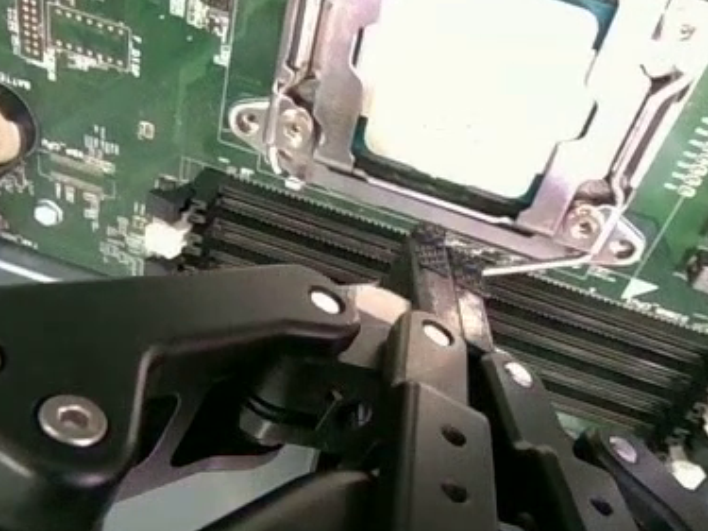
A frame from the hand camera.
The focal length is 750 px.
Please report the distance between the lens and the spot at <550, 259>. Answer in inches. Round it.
7
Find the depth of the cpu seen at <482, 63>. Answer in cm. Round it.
15
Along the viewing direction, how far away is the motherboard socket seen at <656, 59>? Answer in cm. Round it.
15
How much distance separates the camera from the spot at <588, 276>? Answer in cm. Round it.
18
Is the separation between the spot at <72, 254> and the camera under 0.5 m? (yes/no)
Yes.
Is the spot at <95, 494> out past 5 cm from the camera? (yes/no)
Yes.
